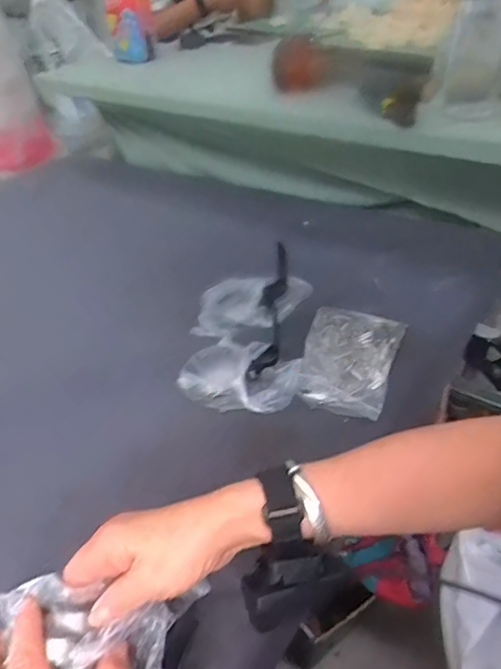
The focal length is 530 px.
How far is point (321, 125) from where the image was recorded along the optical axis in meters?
0.784

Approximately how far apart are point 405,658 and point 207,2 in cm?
149.0

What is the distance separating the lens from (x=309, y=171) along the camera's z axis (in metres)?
0.932

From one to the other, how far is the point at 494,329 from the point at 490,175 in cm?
43.4

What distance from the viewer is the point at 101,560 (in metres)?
0.340

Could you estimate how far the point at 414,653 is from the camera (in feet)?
2.465

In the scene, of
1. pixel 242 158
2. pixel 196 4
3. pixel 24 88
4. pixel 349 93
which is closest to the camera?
pixel 349 93

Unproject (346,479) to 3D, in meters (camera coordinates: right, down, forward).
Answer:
(0.066, 0.099, 0.362)

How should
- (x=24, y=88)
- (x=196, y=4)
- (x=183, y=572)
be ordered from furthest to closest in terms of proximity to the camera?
(x=24, y=88) → (x=196, y=4) → (x=183, y=572)

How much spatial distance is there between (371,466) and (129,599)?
18.0cm

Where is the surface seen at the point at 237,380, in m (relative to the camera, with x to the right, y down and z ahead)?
(-0.013, 0.048, 0.551)

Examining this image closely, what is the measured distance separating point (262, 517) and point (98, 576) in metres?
0.114

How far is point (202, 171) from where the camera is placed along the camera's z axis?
110.7 centimetres

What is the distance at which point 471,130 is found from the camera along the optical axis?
24.49 inches

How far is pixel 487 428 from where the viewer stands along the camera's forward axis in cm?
36.0

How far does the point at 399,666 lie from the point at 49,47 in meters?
2.480

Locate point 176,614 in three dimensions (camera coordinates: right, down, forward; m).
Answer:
(-0.052, 0.198, 0.372)

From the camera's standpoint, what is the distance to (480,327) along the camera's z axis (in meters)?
1.001

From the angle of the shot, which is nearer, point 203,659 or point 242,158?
point 203,659

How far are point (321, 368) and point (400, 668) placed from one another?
1.668 feet

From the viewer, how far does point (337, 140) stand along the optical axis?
0.789m

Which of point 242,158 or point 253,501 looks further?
point 242,158

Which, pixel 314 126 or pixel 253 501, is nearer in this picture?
pixel 253 501
